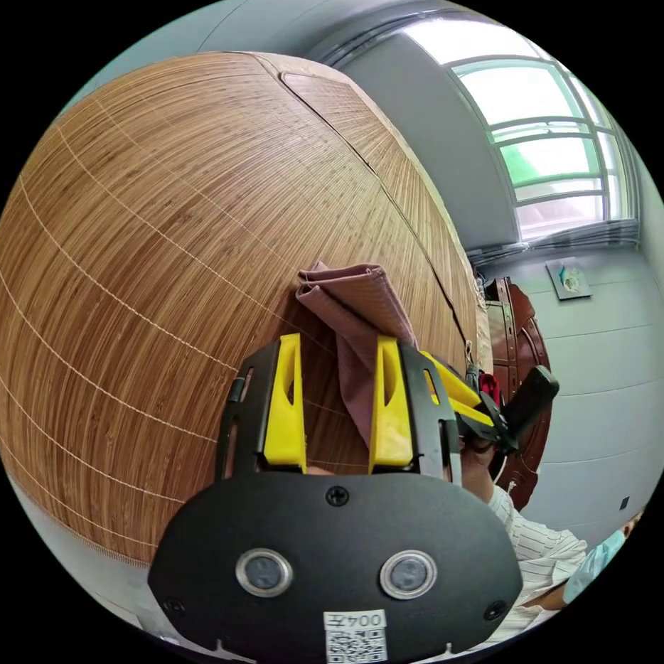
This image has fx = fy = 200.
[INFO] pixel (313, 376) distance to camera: 29.1cm.
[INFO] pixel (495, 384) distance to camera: 108.1cm.
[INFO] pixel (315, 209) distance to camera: 34.1cm.
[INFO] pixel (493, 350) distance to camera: 190.1cm.
